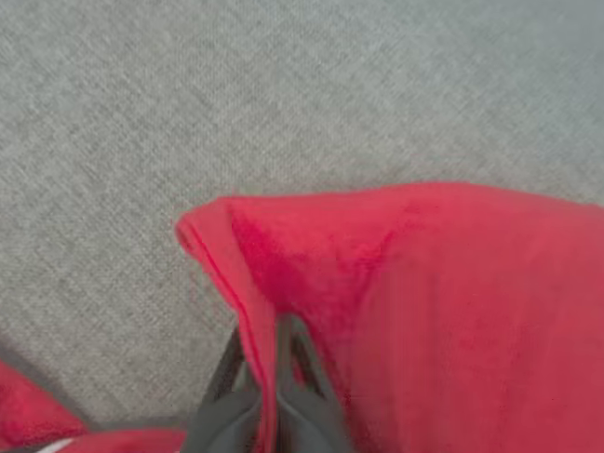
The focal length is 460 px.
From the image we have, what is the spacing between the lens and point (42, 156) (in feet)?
0.36

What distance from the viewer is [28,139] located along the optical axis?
0.11m

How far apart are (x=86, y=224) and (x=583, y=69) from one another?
151 mm

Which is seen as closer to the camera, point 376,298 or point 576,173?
point 376,298

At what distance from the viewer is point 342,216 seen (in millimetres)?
110

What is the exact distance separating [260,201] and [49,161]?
0.176 ft

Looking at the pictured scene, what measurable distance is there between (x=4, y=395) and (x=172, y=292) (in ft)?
0.14

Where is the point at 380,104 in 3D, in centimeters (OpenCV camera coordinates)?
(2.1, -3.3, 13.0)

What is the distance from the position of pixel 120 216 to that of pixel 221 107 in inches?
1.51

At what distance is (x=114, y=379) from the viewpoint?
0.10 metres

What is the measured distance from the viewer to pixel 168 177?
0.377 ft

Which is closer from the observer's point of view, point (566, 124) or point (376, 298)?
point (376, 298)

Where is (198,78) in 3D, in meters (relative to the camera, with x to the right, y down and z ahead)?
(-0.027, -0.039, 0.121)

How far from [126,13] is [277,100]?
1.83 inches

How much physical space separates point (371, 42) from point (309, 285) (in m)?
0.07

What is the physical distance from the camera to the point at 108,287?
10.7 centimetres

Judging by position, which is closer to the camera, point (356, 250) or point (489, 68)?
point (356, 250)

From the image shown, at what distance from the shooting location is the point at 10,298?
10.3 centimetres

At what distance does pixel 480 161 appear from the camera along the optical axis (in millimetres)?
133

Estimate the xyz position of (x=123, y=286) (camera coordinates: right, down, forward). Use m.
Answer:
(-0.043, 0.014, 0.108)

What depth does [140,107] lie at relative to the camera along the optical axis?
0.12 metres
